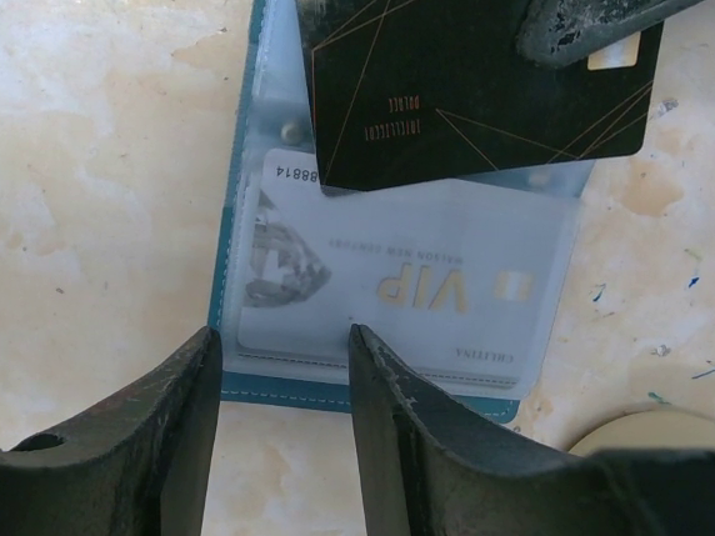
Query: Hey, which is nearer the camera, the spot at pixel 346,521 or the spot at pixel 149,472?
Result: The spot at pixel 149,472
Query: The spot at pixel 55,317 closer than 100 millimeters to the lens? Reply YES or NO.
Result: NO
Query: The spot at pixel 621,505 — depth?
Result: 34 millimeters
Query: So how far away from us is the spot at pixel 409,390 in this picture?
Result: 100 millimeters
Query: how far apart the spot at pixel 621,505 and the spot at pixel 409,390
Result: 67 millimeters
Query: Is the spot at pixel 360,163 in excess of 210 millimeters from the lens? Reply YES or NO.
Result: NO
